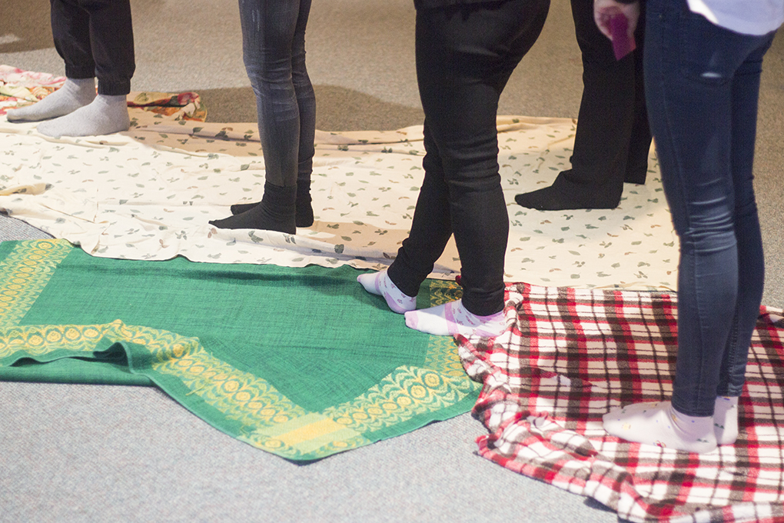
Query: Tell me the distance from the viewpoint to the white sock near [662, 427].
Result: 1.90 m.
Query: Tell me the distance from the viewpoint to the black sock near [572, 196].
Result: 2.83 m.
Query: The white sock near [662, 427], length end to end?
Result: 0.20 m.
Query: Quick question, how long is the black sock near [572, 196]?
Result: 0.28 m.
